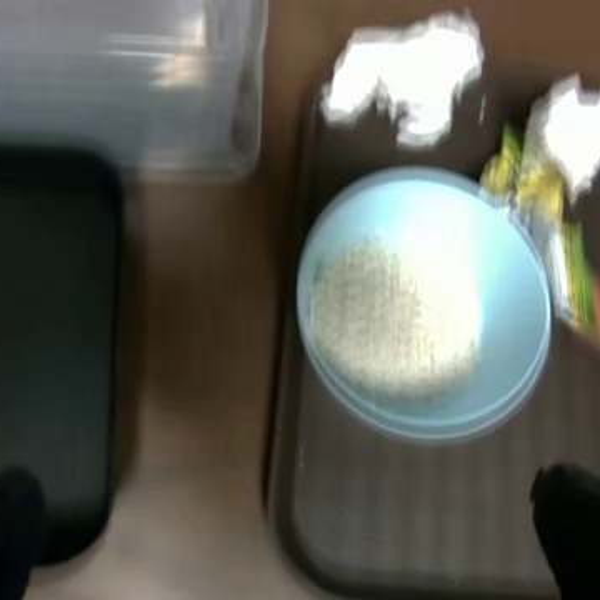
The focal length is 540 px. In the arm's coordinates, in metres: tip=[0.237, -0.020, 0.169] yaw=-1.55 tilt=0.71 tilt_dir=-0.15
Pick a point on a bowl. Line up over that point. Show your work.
Bowl: at (409, 205)
Going straight down, the gripper lands at: (229, 455)
Gap right in the picture: about 0.084 m
Gap up in the picture: about 0.121 m
Picture right, in the arm's axes = (cos(yaw), sin(yaw)) = (cos(-1.55), sin(-1.55)) = (0.021, -1.000)
Picture up, in the arm's axes = (-sin(yaw), cos(yaw)) = (1.000, 0.021)
Move = gap right * picture right + gap up * picture up = 0.084 * (0.021, -1.000) + 0.121 * (1.000, 0.021) = (0.123, -0.081) m
New position = tip + move = (0.237, -0.020) + (0.123, -0.081) = (0.360, -0.101) m
Length of the move = sqrt(0.123^2 + (-0.081)^2) = 0.147 m
Lined up to begin with (within 0.02 m)? 0.147 >= 0.02, so no
